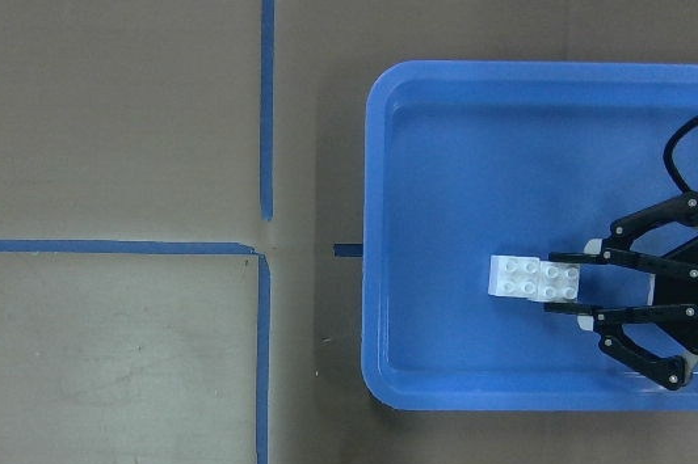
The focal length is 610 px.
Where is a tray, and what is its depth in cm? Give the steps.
Pixel: (385, 241)
Edges: (530, 63), (530, 409)
Apparent size = 409 − 63 = 346 px
Real size ≈ 26.4 cm
Distance = focal length × real size / apparent size = 610 × 26.4 / 346 = 46.5 cm
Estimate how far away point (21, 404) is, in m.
0.507
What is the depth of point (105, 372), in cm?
50.5
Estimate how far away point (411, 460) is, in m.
0.512
